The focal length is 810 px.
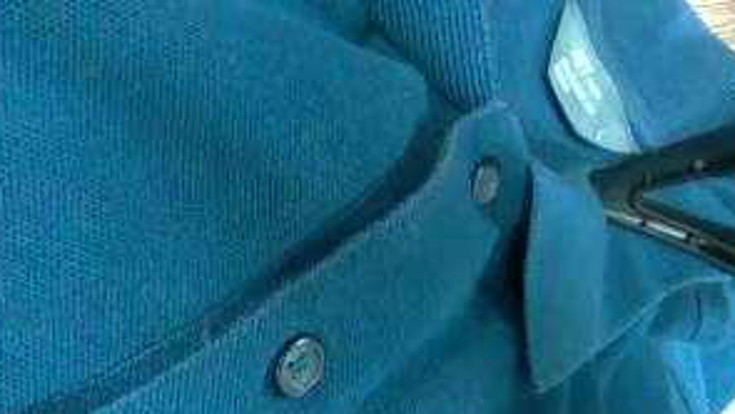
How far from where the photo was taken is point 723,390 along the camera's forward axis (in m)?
0.313

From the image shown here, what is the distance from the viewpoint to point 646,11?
24.9 centimetres

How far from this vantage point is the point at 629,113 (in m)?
0.248

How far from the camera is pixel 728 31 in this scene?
322 mm

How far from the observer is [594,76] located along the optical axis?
244 millimetres
